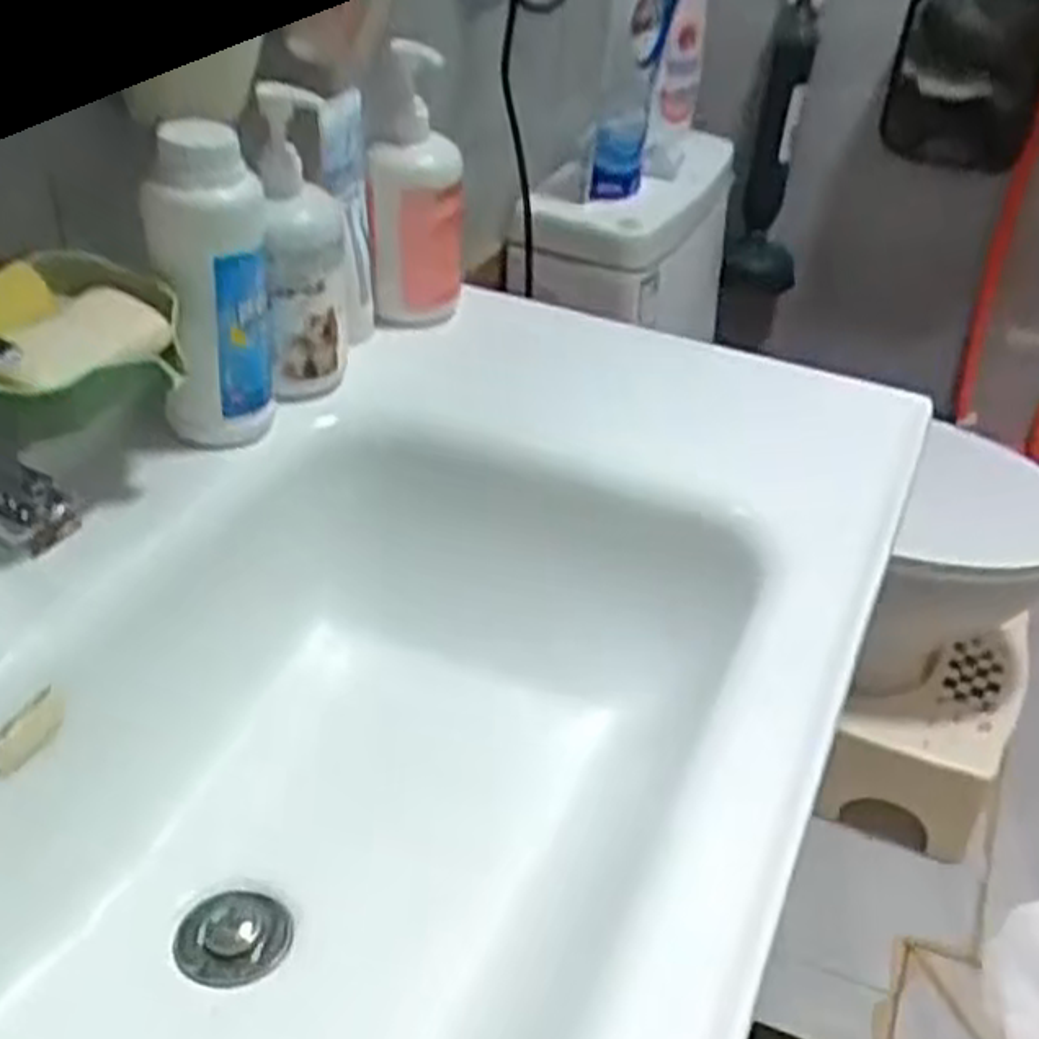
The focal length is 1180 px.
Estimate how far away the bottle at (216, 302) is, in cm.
66.8
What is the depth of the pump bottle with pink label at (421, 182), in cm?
81.4
